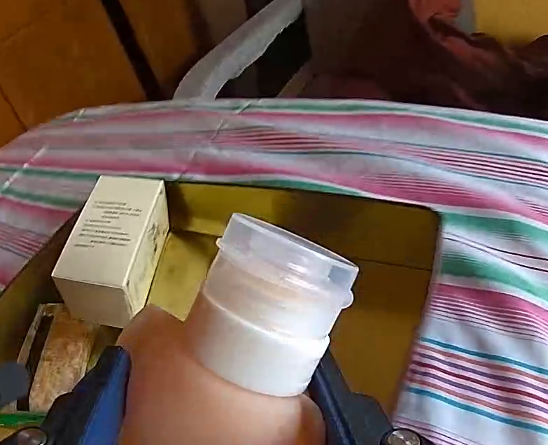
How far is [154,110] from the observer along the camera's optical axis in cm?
54.4

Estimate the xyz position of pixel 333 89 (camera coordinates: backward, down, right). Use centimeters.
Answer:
(-70.5, -22.5, 10.5)

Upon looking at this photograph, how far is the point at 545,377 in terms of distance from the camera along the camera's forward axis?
17.7cm

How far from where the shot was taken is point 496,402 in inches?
7.03

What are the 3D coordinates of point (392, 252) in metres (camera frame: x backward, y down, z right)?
(-0.249, 0.017, 0.071)

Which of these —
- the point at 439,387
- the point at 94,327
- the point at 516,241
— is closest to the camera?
the point at 439,387

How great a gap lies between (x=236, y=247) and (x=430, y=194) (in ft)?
0.75

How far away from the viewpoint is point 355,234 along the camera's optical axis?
256 millimetres

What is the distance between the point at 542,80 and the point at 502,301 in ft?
1.42

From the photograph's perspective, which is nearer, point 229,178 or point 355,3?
point 229,178

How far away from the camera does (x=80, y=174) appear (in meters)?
0.48

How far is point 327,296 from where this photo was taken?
0.10 meters

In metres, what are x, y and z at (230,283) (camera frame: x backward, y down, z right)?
(-0.097, 0.014, -0.010)

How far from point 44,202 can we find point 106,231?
0.25 meters

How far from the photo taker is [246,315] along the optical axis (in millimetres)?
94

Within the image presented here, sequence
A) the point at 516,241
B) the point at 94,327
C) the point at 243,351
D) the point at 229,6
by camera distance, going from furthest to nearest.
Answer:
the point at 229,6
the point at 94,327
the point at 516,241
the point at 243,351

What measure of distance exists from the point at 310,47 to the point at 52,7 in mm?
622

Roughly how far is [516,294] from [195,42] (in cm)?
130.5

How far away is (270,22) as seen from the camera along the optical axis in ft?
2.54

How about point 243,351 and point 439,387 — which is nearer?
point 243,351

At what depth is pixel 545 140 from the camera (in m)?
0.31

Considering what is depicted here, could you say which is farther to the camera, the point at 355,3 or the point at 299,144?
the point at 355,3

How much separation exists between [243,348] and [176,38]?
4.259ft
